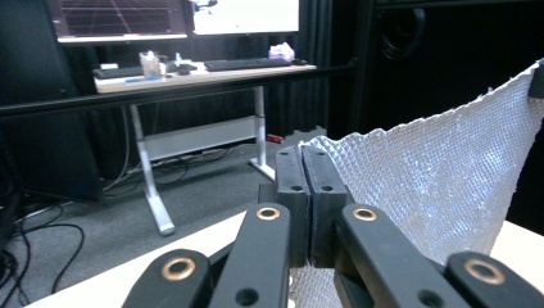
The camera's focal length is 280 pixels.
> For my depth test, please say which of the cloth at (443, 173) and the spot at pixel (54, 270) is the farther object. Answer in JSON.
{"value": "spot at pixel (54, 270)"}
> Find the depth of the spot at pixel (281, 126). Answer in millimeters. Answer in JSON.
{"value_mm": 2452}
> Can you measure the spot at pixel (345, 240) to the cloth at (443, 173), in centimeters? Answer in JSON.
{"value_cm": 14.6}
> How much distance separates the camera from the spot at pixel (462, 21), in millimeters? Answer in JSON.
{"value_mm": 945}
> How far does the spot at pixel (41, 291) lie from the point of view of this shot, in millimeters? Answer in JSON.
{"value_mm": 1084}
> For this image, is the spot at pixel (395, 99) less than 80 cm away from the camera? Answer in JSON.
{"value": false}
